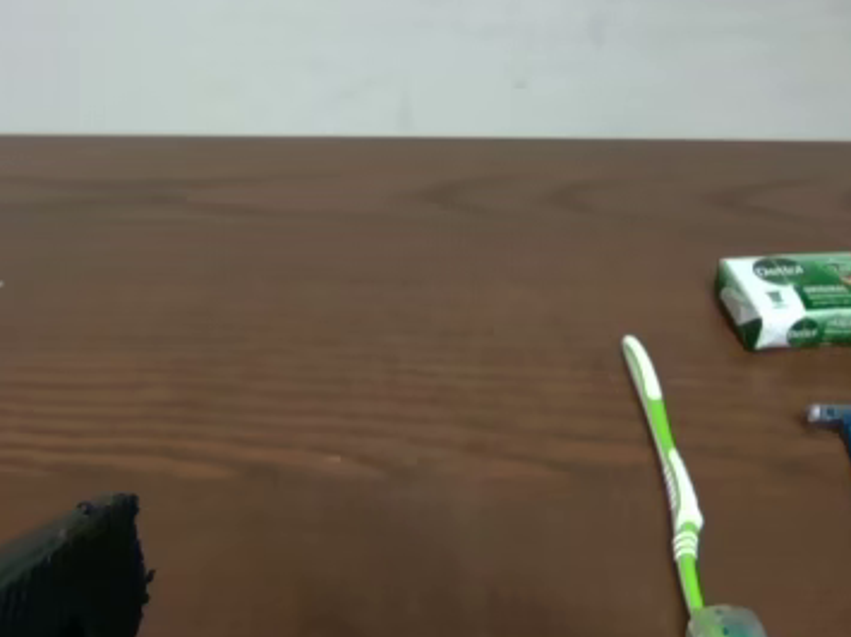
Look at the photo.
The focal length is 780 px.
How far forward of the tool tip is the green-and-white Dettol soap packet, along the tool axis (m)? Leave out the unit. 0.264
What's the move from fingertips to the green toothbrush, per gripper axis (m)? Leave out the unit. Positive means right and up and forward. [0.076, -0.148, 0.103]
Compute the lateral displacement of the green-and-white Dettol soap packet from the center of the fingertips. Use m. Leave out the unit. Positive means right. 0.151
